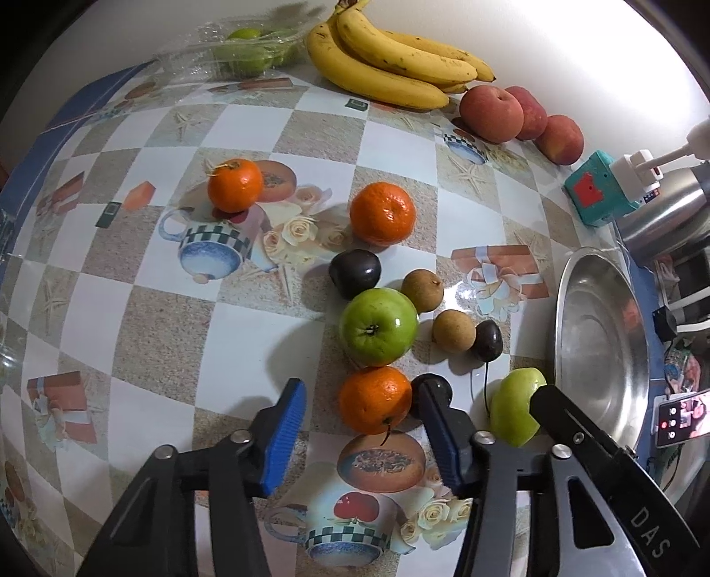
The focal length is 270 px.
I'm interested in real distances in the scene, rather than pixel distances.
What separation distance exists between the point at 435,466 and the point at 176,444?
0.514 ft

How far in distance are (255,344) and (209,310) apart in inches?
1.39

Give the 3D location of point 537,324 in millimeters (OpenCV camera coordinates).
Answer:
(146, 9, 190)

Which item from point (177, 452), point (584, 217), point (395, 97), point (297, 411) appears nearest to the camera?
point (177, 452)

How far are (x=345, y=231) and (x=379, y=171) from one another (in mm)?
64

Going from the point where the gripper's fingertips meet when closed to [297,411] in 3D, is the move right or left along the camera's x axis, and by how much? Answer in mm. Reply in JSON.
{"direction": "left", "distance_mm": 24}

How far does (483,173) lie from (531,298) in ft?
0.418

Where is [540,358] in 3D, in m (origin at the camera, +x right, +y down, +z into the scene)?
(0.146, 0.037, 0.183)

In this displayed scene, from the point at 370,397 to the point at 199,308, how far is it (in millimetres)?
110

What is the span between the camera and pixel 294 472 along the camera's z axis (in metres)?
0.130

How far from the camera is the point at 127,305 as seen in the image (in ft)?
0.425

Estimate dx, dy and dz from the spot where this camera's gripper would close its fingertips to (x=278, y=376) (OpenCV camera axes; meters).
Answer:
(-0.044, 0.000, 0.012)

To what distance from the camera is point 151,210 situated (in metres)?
0.147

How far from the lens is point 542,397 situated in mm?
107

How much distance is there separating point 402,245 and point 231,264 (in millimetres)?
112

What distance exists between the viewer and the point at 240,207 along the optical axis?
14.9cm

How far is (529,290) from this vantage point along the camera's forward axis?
0.196 meters

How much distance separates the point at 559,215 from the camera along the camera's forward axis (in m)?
0.238

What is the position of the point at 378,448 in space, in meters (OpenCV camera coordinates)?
(0.011, 0.078, 0.143)

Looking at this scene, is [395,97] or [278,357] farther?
[395,97]

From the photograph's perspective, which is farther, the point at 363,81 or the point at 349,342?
the point at 363,81

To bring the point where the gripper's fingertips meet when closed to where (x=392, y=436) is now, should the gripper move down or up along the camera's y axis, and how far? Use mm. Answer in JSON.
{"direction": "down", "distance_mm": 38}

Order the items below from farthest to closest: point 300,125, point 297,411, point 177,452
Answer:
point 300,125, point 297,411, point 177,452

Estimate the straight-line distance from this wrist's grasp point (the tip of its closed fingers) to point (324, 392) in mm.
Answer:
26

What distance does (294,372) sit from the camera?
0.145 m

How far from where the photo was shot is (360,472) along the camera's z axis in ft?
0.450

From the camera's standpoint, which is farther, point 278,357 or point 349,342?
point 278,357
